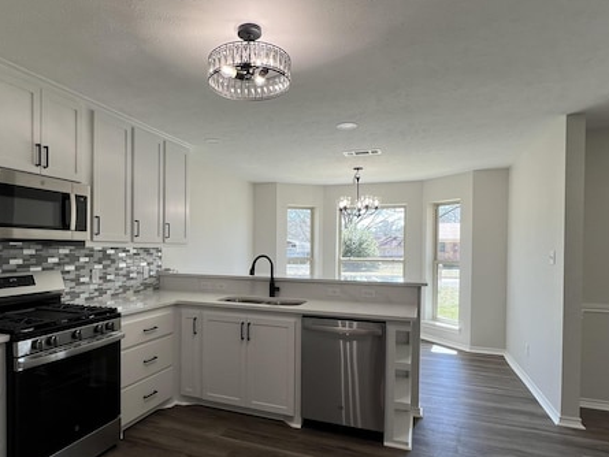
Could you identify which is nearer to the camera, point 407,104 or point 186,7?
point 186,7

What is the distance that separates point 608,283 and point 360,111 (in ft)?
8.97

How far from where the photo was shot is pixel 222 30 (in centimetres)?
203

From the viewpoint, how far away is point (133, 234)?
3.26 m

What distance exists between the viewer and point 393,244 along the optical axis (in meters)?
7.05

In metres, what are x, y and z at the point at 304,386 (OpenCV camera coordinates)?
(-0.01, 1.22, 2.95)

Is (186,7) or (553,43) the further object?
(553,43)

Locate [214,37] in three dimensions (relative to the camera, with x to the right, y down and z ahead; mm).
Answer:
(-486, -994, 2084)

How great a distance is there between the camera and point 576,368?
3.36 m

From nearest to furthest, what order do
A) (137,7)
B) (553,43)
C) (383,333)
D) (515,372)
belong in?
(137,7), (553,43), (383,333), (515,372)

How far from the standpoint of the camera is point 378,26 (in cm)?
207

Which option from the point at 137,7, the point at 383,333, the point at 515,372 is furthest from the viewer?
the point at 515,372

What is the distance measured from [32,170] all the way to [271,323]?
1.98 m

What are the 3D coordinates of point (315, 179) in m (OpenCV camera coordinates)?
(0.14, -0.79, 6.72)

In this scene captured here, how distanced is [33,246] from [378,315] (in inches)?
99.2

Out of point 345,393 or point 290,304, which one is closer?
point 345,393

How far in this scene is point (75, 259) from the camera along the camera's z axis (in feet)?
9.82

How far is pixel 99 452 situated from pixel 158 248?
2.18m

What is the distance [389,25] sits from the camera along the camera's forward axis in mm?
2060

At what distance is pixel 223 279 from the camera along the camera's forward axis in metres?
3.83

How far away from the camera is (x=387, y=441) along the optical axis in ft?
9.13

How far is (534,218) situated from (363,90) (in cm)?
252

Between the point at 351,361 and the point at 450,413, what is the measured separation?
1.23m
